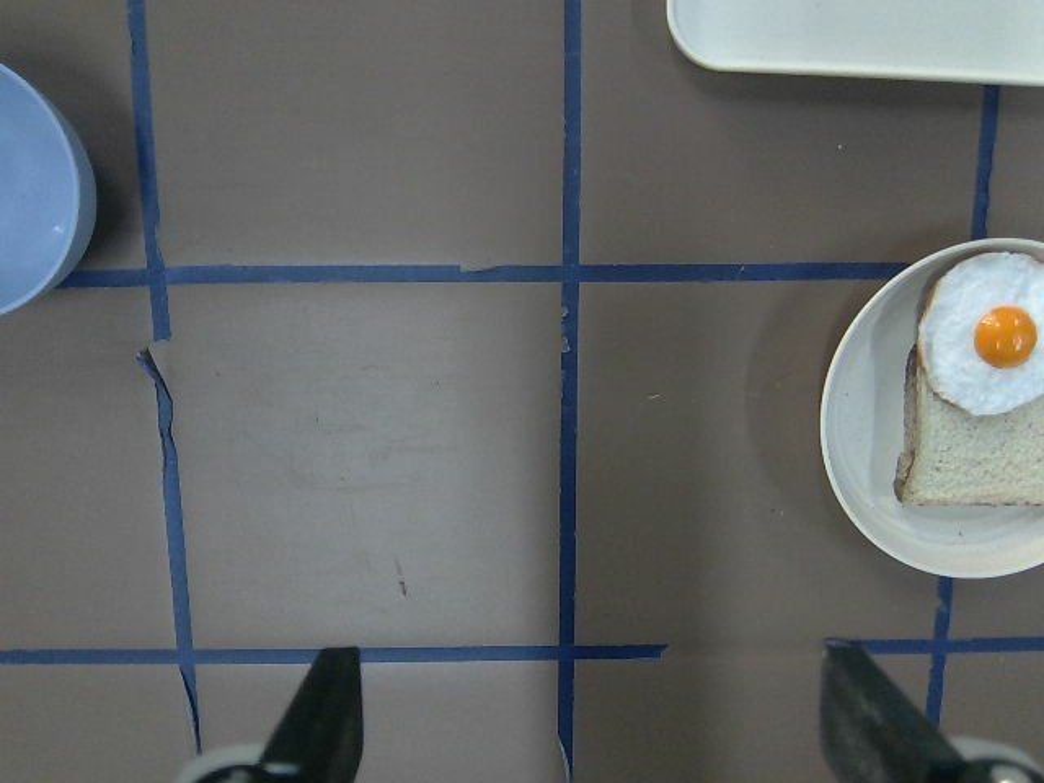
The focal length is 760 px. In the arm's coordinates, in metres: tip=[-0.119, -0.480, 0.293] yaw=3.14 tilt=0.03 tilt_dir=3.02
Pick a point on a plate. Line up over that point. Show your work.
Plate: at (973, 542)
Spot straight below the gripper: (538, 432)
Offset right in the picture ≈ 0.266 m
Offset up in the picture ≈ -0.075 m
Picture right, in the arm's axes = (cos(yaw), sin(yaw)) = (cos(3.14), sin(3.14)) = (-1.000, 0.002)
Picture up, in the arm's axes = (-sin(yaw), cos(yaw)) = (-0.002, -1.000)
Move = offset right × picture right + offset up × picture up = 0.266 × (-1.000, 0.002) + (-0.075) × (-0.002, -1.000) = (-0.266, 0.076) m
Goal = tip + move = (-0.119, -0.480) + (-0.266, 0.076) = (-0.385, -0.404) m
Length of the move = √((-0.266)² + 0.076²) = 0.277 m
Lined up to begin with (within 0.02 m)? 0.277 ≥ 0.02, so no
